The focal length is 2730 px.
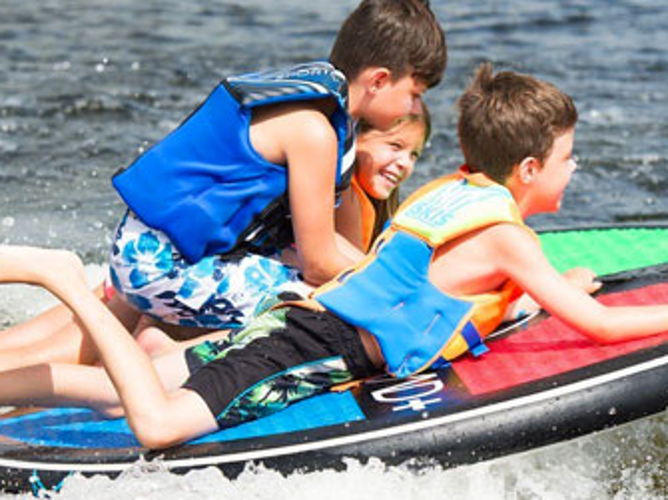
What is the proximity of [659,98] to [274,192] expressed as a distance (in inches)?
478

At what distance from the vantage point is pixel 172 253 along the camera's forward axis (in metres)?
9.27

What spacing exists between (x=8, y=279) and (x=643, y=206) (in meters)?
8.61

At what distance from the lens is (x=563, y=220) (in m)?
15.9

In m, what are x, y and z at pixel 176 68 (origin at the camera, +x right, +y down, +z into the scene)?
(-1.26, -1.45, 21.80)

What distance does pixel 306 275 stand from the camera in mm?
9401

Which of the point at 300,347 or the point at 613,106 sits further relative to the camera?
the point at 613,106

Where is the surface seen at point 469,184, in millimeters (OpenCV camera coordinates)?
(448, -217, 9018)

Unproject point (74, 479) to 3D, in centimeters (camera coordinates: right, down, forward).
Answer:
(-78, 69, 825)

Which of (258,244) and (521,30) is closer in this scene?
(258,244)

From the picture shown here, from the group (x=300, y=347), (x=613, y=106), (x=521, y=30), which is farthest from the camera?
(x=521, y=30)

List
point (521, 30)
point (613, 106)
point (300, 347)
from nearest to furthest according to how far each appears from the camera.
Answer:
point (300, 347) → point (613, 106) → point (521, 30)

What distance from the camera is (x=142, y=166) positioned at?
915cm

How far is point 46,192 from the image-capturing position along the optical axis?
54.1 feet

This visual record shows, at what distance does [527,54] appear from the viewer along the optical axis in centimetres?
2316

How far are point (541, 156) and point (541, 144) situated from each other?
2.6 inches

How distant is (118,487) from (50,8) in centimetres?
1789

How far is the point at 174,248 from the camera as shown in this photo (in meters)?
9.28

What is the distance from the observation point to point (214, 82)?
2144 centimetres

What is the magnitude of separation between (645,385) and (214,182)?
1.59 m

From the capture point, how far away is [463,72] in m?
22.3

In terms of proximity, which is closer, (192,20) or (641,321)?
(641,321)

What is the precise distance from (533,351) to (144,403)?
5.43ft
